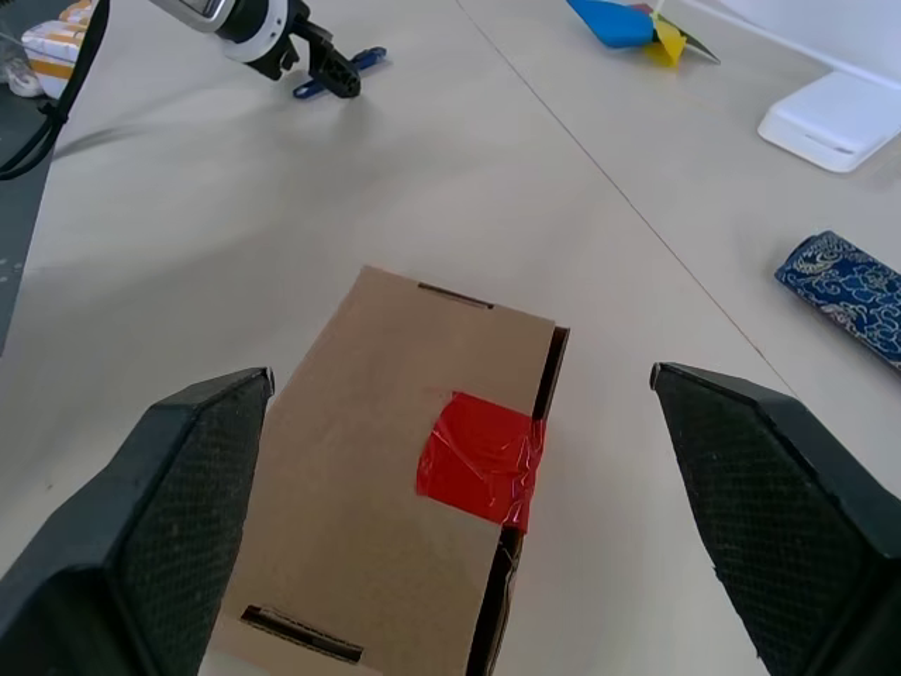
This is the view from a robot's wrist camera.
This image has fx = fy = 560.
**If a printer prints this photo starting from its top edge, which of the cutter or the tape gets printed first?**
the cutter

**Turn the image upside down: which of the cutter or the tape would now appear lower?**
the cutter

**Would an on-camera flash light the cutter more strongly than the tape?**
no

